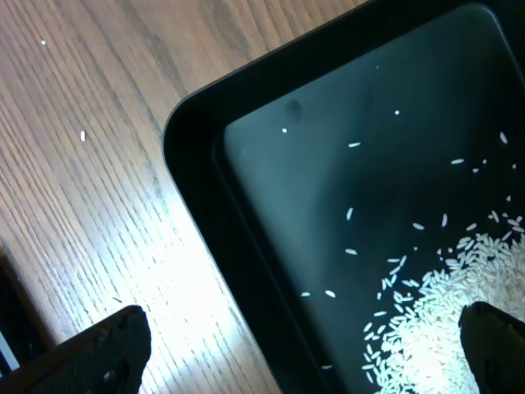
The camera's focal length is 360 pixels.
How far past the fingertips, in the pointing direction, is the black tray at (x=486, y=67)? Tell me briefly.
Estimated 12.2 centimetres.
Align with the black tray at (x=486, y=67): left or right? Tell me briefly.
It's right for the black tray at (x=486, y=67).
